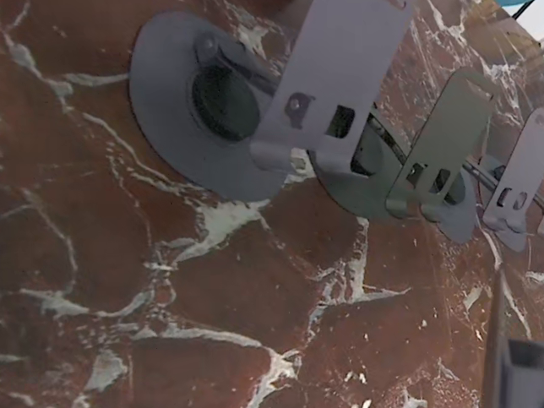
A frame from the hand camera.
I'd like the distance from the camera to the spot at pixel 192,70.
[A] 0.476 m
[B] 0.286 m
[B]
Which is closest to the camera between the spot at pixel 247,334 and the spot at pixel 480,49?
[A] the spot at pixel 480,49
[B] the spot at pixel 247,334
[B]
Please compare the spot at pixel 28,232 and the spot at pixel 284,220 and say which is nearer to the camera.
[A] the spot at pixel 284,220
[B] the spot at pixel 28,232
[B]
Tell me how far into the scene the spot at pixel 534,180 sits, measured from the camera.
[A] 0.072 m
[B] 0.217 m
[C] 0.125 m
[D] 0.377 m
[D]
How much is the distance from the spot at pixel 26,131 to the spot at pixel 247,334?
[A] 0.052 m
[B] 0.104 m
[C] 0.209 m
[B]
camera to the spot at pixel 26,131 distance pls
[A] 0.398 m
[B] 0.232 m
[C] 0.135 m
[B]
